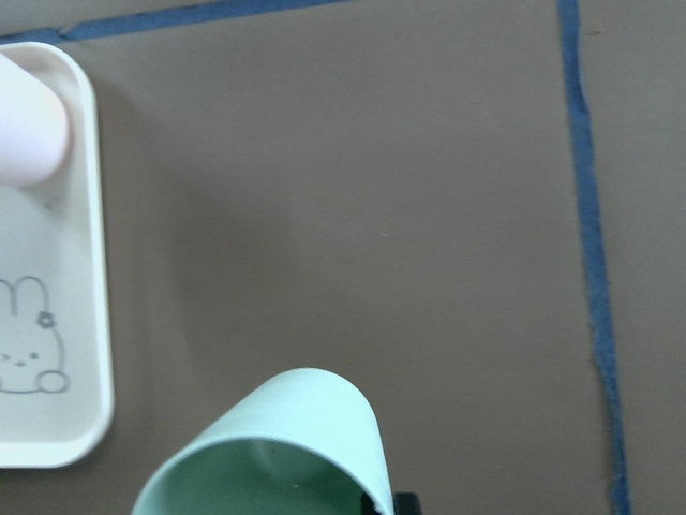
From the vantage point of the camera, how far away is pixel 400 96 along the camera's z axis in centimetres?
25.2

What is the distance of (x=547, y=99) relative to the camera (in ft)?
0.798

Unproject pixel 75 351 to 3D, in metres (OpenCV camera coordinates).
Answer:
(-0.145, 0.051, 0.266)

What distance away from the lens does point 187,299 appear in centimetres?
26.2

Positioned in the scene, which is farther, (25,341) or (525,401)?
(25,341)

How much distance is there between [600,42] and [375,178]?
0.127m

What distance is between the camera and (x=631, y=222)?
23.7cm

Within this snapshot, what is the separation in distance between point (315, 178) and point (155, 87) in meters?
0.101

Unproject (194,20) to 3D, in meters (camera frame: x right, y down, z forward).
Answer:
(-0.080, -0.126, 0.265)

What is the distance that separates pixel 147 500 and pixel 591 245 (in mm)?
215

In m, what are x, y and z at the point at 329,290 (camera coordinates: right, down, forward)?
(-0.008, 0.018, 0.253)

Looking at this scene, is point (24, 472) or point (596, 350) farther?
point (24, 472)

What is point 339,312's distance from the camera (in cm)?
25.2

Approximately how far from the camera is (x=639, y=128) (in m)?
0.238

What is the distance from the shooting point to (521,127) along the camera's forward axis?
9.62 inches

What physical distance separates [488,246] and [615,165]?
0.235ft

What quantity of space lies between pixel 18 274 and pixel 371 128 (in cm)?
20.7

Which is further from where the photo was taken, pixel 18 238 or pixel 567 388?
pixel 18 238

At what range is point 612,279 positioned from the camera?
23.8 cm

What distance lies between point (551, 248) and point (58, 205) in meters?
0.259

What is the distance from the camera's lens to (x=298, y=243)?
25.6cm
